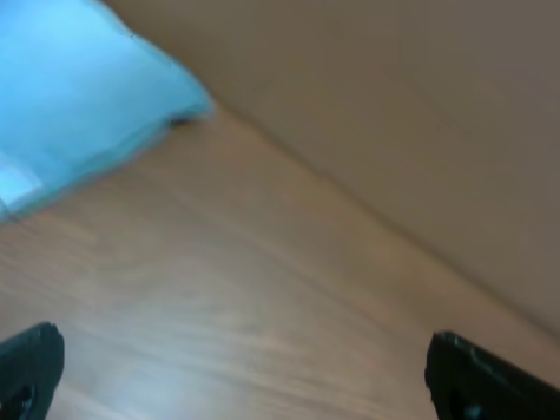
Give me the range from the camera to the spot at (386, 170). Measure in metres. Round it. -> 0.53 metres or so.
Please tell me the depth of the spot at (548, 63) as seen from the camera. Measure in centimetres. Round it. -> It's about 36 centimetres away.
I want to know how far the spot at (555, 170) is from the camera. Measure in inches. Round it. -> About 18 inches.
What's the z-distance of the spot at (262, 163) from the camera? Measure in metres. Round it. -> Maybe 0.51 metres.
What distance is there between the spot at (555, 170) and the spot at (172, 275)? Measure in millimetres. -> Best guess: 432 millimetres.
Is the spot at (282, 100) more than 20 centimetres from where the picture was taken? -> yes
